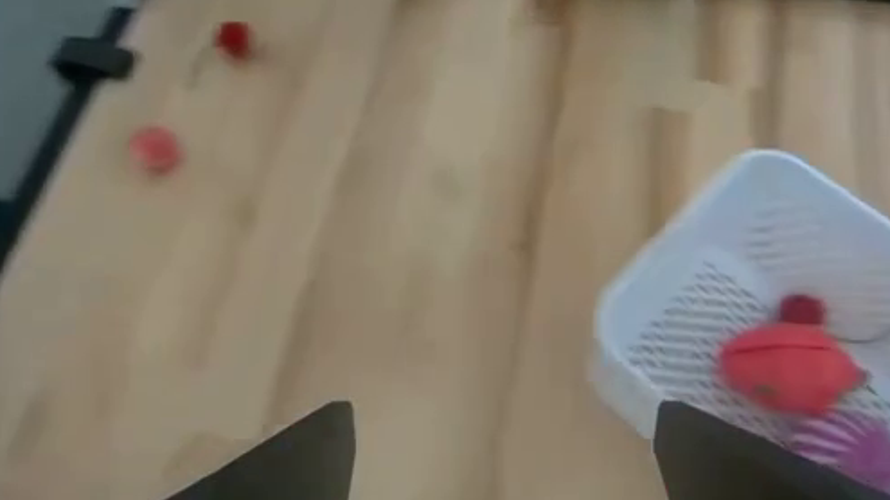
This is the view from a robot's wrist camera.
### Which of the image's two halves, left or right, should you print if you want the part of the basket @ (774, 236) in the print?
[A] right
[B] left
A

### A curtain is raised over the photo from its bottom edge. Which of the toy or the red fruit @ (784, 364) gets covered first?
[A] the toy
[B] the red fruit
A

